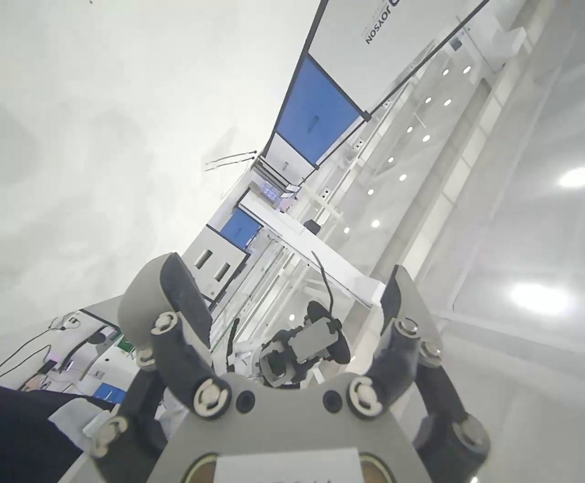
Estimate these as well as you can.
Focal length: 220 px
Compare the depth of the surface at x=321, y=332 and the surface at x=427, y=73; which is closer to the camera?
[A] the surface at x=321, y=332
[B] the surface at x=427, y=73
A
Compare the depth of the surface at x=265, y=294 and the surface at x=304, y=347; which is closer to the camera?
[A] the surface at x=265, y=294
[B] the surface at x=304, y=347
B
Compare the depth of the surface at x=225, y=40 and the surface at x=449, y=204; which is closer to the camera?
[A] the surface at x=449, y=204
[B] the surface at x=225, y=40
B
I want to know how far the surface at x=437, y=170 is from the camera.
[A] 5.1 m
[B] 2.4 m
A
